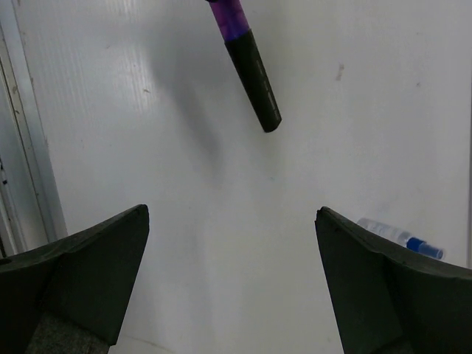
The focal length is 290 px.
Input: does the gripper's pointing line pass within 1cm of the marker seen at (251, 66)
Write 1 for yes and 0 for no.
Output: 0
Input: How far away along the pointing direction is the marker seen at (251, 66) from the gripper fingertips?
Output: ~0.105m
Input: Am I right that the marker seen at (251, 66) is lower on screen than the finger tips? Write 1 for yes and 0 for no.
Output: 0
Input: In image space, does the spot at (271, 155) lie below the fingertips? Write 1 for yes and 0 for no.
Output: 0
